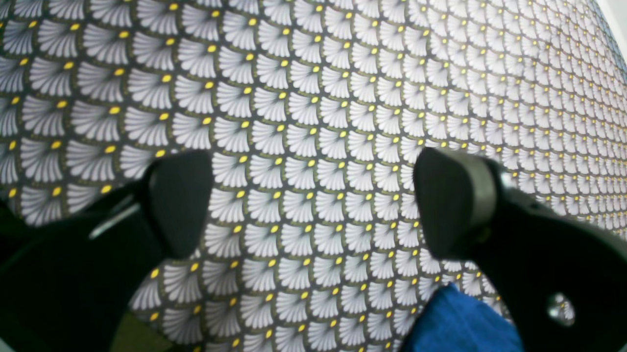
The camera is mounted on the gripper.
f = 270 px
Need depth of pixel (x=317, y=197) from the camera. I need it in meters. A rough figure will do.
~0.23m.

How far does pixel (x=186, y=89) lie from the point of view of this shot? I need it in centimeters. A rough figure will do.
~20cm.

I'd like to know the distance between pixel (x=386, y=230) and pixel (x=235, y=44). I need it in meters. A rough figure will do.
~0.21m.

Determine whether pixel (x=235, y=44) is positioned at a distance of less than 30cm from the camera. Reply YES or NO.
YES.

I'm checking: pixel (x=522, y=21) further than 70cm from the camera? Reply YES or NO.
NO.

